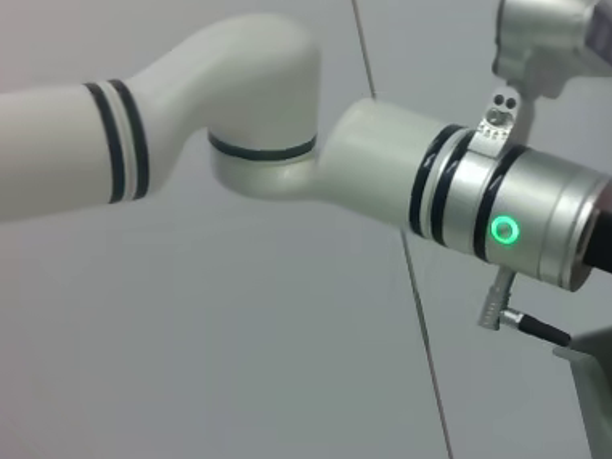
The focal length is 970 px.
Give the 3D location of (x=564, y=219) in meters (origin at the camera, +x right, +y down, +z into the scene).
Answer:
(0.126, -0.005, 0.466)

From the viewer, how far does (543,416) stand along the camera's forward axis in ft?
2.880

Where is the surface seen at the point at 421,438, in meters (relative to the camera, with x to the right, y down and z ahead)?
(0.103, 0.188, 0.858)

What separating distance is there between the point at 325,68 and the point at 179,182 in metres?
0.158

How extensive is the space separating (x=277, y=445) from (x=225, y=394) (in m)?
0.063

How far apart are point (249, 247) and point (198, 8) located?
7.91 inches

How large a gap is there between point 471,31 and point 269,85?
0.395 m

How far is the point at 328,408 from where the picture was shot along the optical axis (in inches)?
33.19

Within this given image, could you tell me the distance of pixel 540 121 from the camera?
87.4cm

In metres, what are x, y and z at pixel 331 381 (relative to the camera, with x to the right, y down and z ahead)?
(0.022, 0.132, 0.844)

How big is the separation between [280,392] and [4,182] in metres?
0.412

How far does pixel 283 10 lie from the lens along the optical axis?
838 mm

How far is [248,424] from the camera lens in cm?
83.0

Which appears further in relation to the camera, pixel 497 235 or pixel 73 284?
pixel 73 284

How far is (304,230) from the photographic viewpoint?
0.841m

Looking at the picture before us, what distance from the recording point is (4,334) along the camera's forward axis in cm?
79.9

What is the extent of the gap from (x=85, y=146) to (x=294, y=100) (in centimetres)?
11.4

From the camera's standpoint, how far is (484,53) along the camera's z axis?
2.850ft

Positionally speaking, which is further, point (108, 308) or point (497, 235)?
point (108, 308)

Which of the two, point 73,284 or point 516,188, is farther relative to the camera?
point 73,284

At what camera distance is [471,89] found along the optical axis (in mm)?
867
